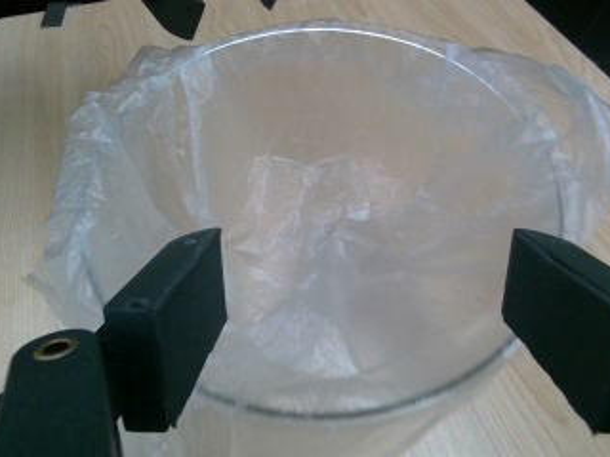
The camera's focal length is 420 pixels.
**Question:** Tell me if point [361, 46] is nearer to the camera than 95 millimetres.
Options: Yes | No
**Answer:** No

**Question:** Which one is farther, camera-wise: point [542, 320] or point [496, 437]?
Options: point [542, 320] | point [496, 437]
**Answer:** point [496, 437]

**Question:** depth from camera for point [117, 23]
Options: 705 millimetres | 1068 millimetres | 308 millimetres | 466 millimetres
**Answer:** 466 millimetres

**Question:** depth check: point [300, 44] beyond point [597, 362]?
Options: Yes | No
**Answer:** Yes

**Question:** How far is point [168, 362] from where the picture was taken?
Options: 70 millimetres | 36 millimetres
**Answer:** 70 millimetres

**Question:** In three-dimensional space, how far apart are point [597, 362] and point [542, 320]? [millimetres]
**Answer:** 16 millimetres

